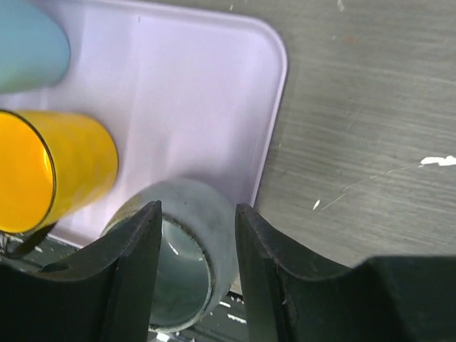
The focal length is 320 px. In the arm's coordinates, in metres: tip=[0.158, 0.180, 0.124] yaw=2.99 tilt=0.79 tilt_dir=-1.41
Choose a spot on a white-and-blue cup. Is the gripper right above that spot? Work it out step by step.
White-and-blue cup: pixel (6, 46)
Going straight down, the gripper lands at: (241, 175)
Offset right in the picture: about -0.145 m
Offset up in the picture: about 0.093 m
Picture right, in the arm's axes = (cos(yaw), sin(yaw)) = (cos(2.99), sin(2.99)) = (-0.989, 0.151)
Picture up, in the arm's axes = (-sin(yaw), cos(yaw)) = (-0.151, -0.989)
Move = offset right * picture right + offset up * picture up = -0.145 * (-0.989, 0.151) + 0.093 * (-0.151, -0.989) = (0.129, -0.114) m
New position = tip + move = (0.158, 0.180) + (0.129, -0.114) = (0.287, 0.066) m
Length of the move = sqrt(0.129^2 + (-0.114)^2) = 0.172 m
Lined up (within 0.02 m)? 0.172 >= 0.02, so no
